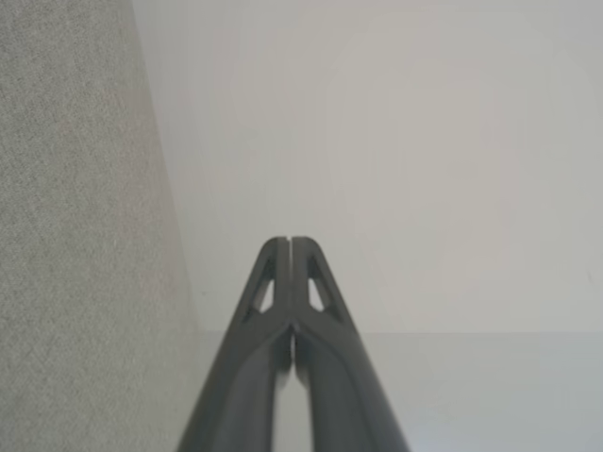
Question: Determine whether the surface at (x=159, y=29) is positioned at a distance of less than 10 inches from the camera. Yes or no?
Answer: no

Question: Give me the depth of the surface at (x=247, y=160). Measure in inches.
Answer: around 25.3 inches

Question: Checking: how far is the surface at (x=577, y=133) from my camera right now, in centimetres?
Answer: around 55.7 centimetres

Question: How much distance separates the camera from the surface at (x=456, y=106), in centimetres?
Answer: around 55.8 centimetres

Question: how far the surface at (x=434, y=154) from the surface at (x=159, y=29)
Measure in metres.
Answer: around 0.380 metres

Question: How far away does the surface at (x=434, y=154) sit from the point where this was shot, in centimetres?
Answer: around 60.2 centimetres

